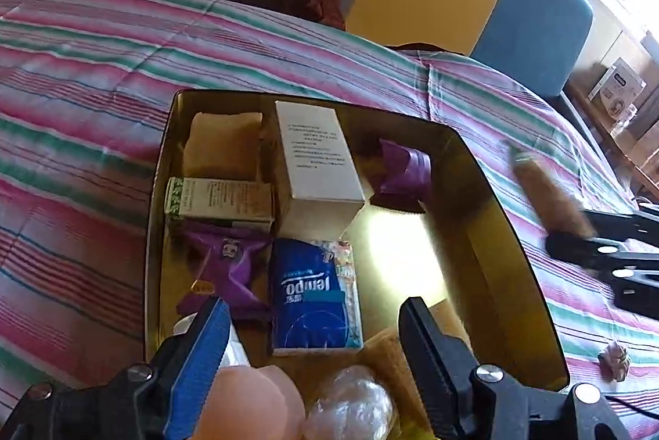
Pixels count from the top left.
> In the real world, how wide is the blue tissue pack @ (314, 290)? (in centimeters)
Maybe 5.3 cm.
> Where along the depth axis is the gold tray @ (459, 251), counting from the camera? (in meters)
Maybe 0.313 m.
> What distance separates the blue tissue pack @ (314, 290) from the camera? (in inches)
Maybe 8.2 in.
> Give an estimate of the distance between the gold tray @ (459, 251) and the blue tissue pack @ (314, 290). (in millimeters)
Around 171 mm.
